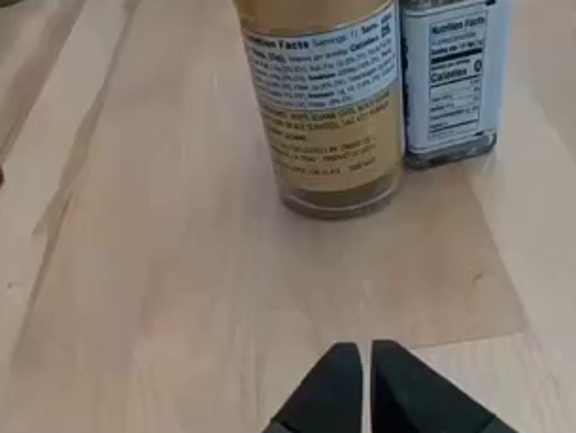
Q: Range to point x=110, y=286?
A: 0.252 metres
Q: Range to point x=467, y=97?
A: 0.255 metres
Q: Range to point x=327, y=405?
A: 0.077 metres
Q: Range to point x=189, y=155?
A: 0.316 metres
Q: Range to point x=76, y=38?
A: 0.455 metres
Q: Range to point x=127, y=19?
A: 0.467 metres
